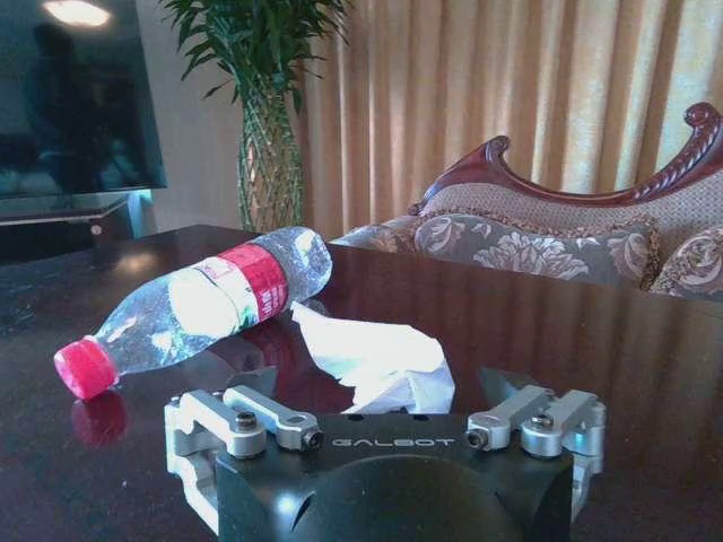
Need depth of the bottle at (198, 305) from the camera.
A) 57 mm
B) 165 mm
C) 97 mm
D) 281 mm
D) 281 mm
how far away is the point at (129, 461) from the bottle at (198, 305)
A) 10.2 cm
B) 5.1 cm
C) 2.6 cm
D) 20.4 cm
A) 10.2 cm
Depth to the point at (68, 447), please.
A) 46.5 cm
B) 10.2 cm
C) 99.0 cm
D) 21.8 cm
D) 21.8 cm
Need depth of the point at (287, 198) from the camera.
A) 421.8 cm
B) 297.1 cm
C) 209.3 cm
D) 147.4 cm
C) 209.3 cm
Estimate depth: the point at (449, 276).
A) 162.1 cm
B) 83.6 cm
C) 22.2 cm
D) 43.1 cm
D) 43.1 cm
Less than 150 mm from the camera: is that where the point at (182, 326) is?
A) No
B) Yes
A) No
